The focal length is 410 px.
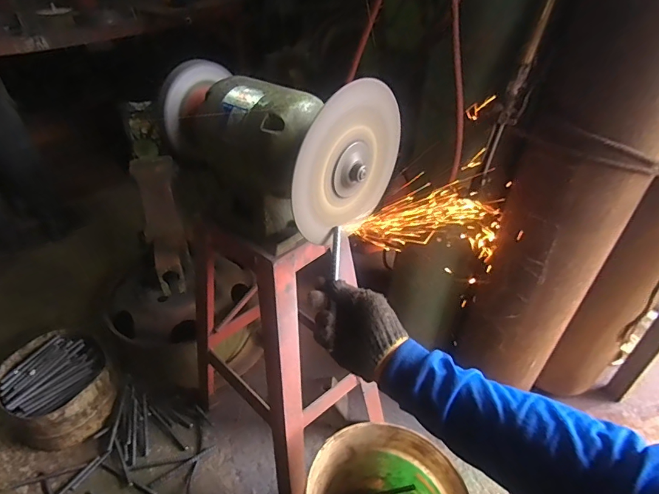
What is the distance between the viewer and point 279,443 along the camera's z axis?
836 mm

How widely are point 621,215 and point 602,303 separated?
35.1 centimetres

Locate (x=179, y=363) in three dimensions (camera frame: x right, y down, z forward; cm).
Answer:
(-44.0, 34.1, 112.3)

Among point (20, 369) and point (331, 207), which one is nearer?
point (331, 207)

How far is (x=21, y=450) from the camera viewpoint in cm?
102.3

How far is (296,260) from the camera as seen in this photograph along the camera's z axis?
69.7cm

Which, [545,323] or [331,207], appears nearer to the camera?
[331,207]

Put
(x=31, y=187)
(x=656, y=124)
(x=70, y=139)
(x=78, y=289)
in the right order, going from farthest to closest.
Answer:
(x=70, y=139)
(x=31, y=187)
(x=78, y=289)
(x=656, y=124)

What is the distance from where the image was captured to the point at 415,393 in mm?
449

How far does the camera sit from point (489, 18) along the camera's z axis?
2.558ft

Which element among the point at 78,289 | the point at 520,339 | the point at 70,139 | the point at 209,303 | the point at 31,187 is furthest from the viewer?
the point at 70,139

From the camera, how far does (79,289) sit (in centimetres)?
157.9

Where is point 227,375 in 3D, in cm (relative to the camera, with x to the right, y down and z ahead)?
(-24.5, 30.7, 92.6)

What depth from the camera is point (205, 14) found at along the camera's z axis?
1.971 m

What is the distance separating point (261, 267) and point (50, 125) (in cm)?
179.3

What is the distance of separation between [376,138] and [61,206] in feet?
6.125

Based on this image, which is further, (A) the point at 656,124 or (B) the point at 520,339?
(B) the point at 520,339

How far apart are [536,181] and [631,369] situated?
2.555 ft

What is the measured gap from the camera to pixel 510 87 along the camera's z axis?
80.4cm

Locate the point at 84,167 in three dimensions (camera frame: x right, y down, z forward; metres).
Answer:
(-1.262, -0.408, 2.001)

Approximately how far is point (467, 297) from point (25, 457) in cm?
127.2

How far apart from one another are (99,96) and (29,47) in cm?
46.8

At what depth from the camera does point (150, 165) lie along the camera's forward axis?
1.116 m
